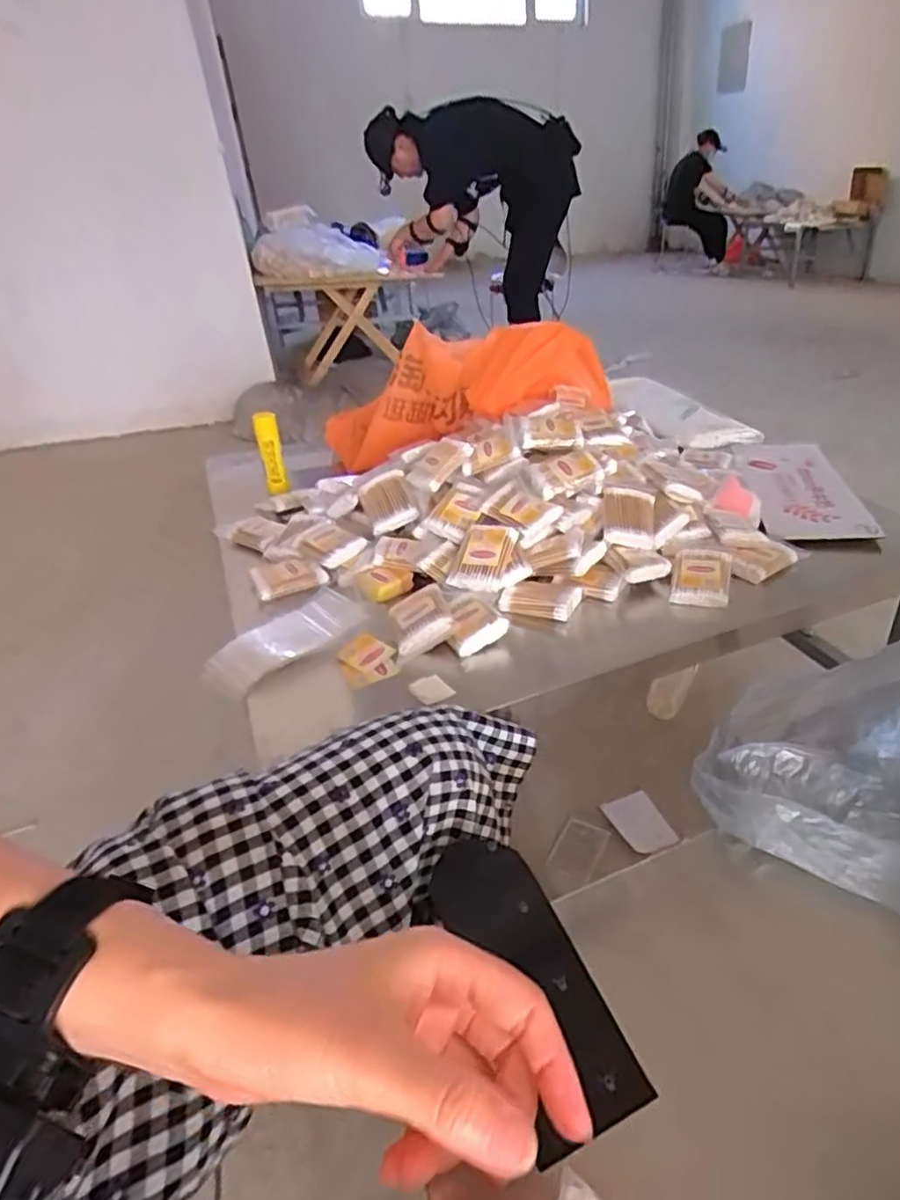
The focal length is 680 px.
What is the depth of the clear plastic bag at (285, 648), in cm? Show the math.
Endpoints: (210, 682), (354, 601)
Physical span ~ 15.6 cm
Span in the image = sqrt((354 - 210)**2 + (682 - 601)**2) = 165 px
Depth = focal length * physical span / span in the image = 680 * 15.6 / 165 = 64.3 cm
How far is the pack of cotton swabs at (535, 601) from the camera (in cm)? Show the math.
Endpoints: (500, 595), (579, 605)
Physical span ~ 8.1 cm
Span in the image = sqrt((579 - 500)**2 + (605 - 595)**2) = 80 px
Depth = focal length * physical span / span in the image = 680 * 8.1 / 80 = 68.8 cm
